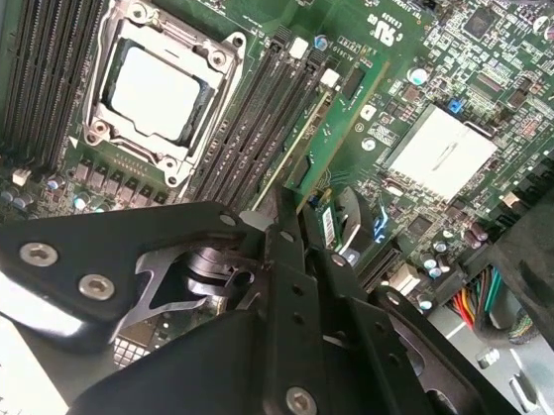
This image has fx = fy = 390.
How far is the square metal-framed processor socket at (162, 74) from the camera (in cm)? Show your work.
Real span ≈ 8.2 cm
Endpoints: (135, 155), (181, 20)
Span in the image = √((181 - 135)² + (155 - 20)²) = 143 px
Distance from the camera = focal length · real span / span in the image = 390 · 8.2 / 143 = 22.4 cm
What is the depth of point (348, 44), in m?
0.205
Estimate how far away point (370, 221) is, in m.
0.194
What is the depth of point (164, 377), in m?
0.067
